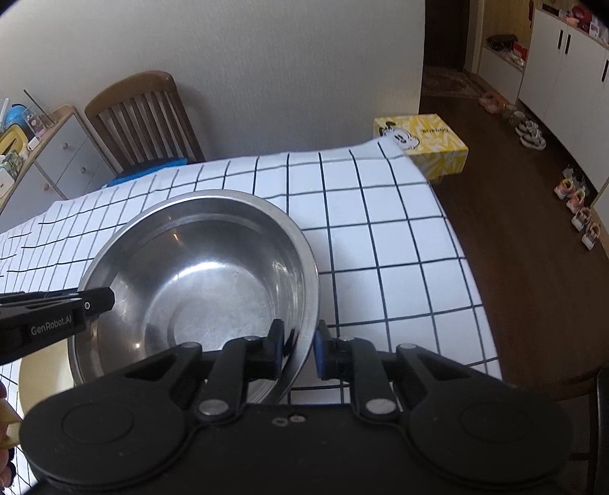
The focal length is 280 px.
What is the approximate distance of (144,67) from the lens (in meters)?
0.680

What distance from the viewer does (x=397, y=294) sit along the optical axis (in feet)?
0.723

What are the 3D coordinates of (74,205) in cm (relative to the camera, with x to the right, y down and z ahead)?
(-38.7, -9.3, 36.9)

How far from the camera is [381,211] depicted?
0.872 ft

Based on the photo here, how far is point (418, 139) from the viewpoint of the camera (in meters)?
0.823

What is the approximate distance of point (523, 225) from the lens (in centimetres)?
103.8

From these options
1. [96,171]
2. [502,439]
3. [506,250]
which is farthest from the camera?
[506,250]

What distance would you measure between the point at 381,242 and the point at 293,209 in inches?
3.66

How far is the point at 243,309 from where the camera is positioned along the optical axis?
18.8 cm

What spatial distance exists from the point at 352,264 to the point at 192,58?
2.883 ft

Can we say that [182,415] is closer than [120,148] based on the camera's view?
Yes

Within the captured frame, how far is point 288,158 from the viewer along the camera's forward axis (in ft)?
1.070

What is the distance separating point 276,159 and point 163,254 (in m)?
0.188

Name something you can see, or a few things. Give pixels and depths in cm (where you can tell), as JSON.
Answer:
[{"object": "yellow cartoon box", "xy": [423, 146], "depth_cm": 80.4}, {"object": "pale yellow plate", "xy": [41, 376]}]

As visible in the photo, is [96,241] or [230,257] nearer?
[230,257]

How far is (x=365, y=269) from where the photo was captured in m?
0.237

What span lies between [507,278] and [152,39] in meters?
1.556

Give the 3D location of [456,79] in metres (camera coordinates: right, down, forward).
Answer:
(1.379, -1.577, 1.828)
